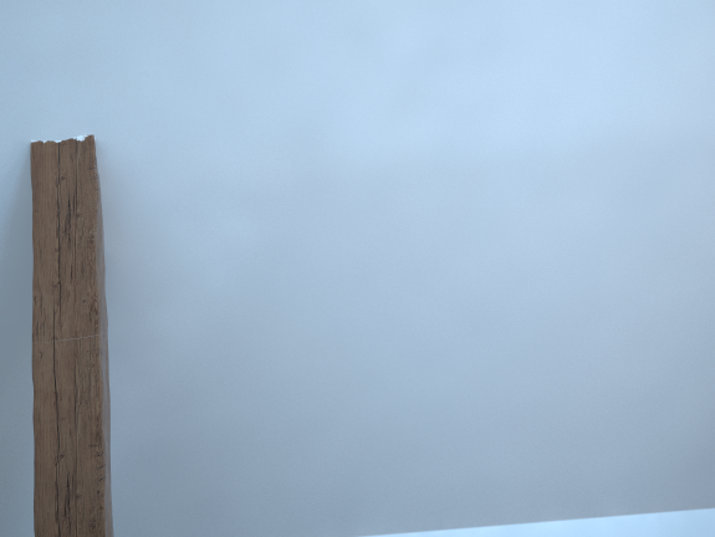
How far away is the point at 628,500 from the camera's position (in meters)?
3.23

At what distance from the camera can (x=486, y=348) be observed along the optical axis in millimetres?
2974

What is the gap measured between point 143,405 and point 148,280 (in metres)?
0.36

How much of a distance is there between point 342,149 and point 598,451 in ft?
3.83

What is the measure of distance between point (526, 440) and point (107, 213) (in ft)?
4.30

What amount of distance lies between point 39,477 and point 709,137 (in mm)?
1826

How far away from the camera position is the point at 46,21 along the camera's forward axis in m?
2.50

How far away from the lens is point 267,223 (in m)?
2.76

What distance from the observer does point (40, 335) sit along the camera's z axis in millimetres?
2545

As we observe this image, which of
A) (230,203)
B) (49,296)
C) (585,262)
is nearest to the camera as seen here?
(49,296)

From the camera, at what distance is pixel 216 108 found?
2.63 meters

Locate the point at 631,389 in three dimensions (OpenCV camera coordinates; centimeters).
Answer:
(76, 33, 308)

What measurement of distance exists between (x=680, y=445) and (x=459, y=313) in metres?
0.79

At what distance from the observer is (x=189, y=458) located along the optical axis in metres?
3.00

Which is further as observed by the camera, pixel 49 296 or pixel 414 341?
pixel 414 341

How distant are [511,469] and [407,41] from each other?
4.14ft

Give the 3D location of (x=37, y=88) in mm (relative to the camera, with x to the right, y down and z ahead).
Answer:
(-749, -421, 2559)

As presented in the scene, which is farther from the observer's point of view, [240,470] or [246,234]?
[240,470]

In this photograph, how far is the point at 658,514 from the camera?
3255 millimetres

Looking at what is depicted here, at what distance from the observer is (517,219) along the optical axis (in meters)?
2.83

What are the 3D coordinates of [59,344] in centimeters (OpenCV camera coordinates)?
(-69, 18, 255)

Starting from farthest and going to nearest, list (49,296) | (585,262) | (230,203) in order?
(585,262) > (230,203) > (49,296)
